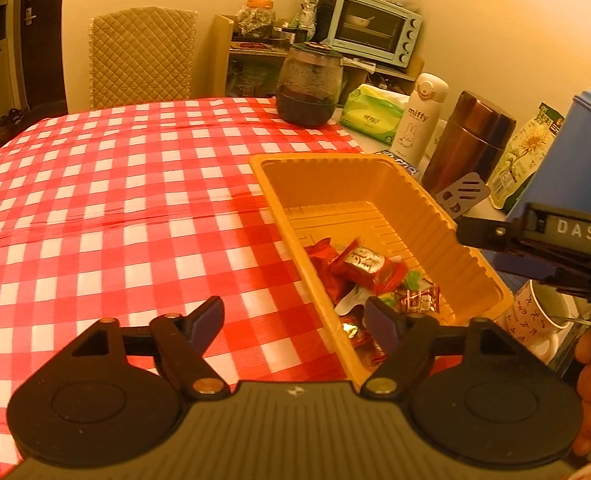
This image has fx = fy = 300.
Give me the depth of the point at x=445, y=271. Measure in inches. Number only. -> 12.6
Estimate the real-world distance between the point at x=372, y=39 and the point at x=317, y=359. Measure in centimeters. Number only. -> 132.0
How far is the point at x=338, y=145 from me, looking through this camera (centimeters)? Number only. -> 52.8
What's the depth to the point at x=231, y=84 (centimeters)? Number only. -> 116.6
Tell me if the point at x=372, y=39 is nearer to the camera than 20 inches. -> No
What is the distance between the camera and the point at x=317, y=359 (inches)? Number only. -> 9.6
